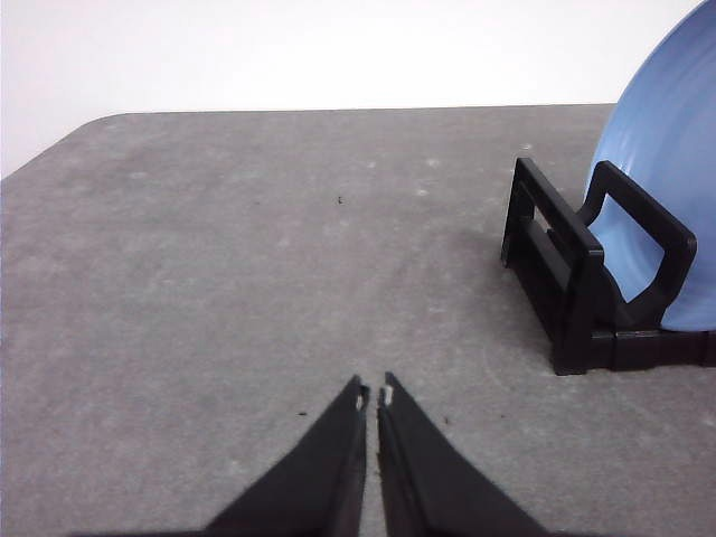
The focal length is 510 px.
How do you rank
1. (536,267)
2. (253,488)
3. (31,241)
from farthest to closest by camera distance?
(31,241), (536,267), (253,488)

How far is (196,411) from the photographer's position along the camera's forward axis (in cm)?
26.4

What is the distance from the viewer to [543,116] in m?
0.658

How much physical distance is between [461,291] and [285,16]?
1.545 feet

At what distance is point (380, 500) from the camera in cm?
22.1

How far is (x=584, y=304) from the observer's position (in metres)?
0.257

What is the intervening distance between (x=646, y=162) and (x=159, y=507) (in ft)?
1.175

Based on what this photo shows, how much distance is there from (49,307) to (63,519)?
0.172 m

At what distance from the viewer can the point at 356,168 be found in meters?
0.532

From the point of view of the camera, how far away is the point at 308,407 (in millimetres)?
265

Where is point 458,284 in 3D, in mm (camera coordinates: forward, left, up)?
(354, -60, -12)

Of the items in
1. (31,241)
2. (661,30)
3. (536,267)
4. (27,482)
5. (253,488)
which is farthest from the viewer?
(661,30)

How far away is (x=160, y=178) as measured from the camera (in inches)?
20.52

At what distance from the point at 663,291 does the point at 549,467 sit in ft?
0.369

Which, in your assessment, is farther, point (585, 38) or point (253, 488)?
point (585, 38)

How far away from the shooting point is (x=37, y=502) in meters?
0.222

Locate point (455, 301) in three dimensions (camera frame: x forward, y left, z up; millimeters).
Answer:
(338, -56, -23)

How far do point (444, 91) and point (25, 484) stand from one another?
61.7 centimetres

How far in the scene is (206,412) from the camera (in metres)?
0.264

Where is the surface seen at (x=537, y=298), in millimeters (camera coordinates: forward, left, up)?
(318, -103, -19)

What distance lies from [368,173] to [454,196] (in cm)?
9.8

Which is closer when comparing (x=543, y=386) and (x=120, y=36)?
(x=543, y=386)

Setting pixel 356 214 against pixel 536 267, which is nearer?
pixel 536 267
